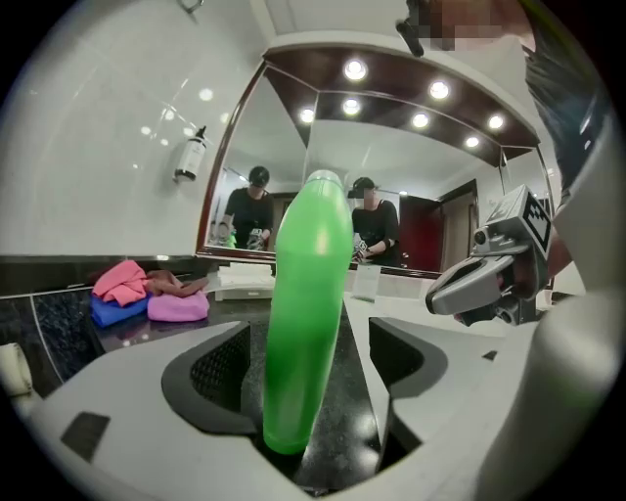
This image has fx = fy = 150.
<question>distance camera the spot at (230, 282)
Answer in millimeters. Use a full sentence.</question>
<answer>From the viewpoint of this photo, the spot at (230, 282) is 368 mm away.</answer>
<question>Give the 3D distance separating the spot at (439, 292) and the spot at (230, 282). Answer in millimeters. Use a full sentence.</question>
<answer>From the spot at (439, 292) to the spot at (230, 282) it is 436 mm.</answer>
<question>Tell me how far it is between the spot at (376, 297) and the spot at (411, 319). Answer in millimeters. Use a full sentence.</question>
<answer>The spot at (411, 319) lies at a distance from the spot at (376, 297) of about 206 mm.</answer>
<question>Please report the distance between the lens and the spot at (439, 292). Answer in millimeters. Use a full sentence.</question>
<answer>The distance from the camera to the spot at (439, 292) is 126 mm.</answer>
